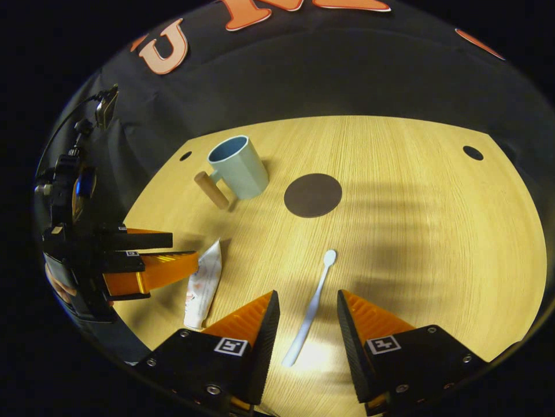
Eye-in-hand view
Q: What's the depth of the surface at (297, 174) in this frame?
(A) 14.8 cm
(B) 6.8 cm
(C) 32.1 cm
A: (C)
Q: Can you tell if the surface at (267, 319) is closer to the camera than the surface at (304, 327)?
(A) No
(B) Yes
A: (B)
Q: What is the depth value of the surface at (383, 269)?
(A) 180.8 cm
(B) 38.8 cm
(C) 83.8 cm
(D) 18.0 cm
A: (D)
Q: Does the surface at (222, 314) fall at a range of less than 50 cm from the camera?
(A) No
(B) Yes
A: (B)
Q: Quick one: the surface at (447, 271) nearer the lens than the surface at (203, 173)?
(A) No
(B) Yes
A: (B)
